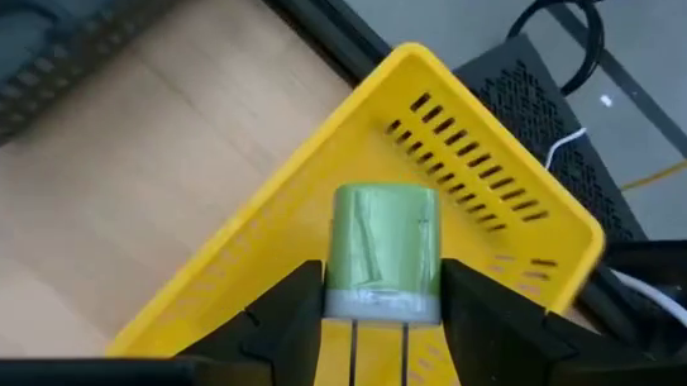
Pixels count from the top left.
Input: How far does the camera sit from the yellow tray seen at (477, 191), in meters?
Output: It's about 0.190 m away.
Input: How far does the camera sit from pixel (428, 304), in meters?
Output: It's about 0.095 m away.
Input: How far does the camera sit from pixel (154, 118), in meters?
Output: It's about 0.184 m away.
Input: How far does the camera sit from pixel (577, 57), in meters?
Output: It's about 1.314 m away.
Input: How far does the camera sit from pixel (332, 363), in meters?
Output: It's about 0.184 m away.
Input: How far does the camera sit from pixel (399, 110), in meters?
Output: It's about 0.182 m away.
